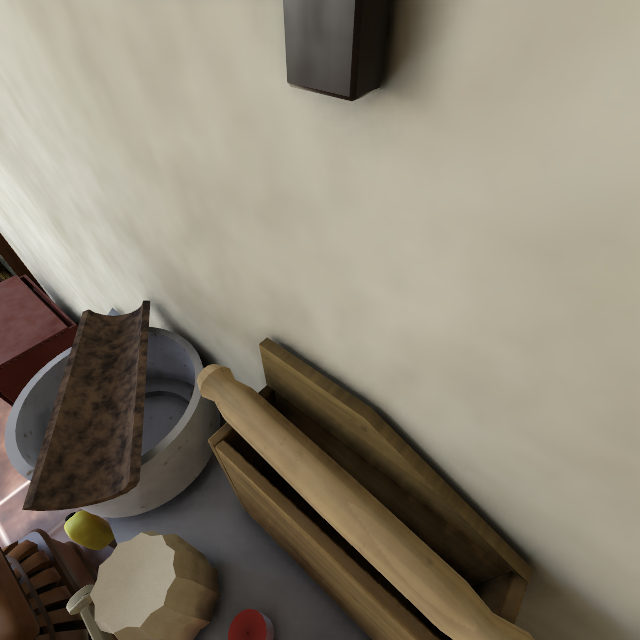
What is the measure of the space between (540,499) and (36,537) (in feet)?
5.944

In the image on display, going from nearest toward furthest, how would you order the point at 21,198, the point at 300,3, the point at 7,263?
1. the point at 300,3
2. the point at 21,198
3. the point at 7,263

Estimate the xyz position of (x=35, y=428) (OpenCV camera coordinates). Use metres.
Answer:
(-0.413, 0.158, 0.507)

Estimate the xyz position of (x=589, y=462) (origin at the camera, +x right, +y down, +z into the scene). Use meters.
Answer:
(0.152, 0.081, 0.197)

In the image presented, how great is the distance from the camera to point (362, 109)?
0.164 meters

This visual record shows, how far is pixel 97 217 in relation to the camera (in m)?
0.520

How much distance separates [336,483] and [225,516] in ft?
1.096

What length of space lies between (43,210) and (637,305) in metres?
0.946

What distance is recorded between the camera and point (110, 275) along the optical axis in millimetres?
679

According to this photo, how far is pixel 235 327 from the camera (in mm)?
421

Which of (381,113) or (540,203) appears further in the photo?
(381,113)

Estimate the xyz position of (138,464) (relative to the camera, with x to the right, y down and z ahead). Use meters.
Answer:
(-0.209, 0.166, 0.401)

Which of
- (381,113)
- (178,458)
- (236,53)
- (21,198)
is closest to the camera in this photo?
(381,113)

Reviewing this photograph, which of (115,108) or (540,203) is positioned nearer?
(540,203)

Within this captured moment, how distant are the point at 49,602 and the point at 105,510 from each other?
3.595ft

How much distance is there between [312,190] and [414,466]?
236 millimetres

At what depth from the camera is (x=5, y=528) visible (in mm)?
1663

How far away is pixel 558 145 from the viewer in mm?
125

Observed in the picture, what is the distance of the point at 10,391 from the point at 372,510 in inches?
63.06

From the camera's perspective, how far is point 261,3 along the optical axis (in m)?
0.166

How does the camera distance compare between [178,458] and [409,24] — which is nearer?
[409,24]

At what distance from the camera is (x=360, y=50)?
5.15 inches

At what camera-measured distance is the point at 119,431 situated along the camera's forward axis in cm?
44.9
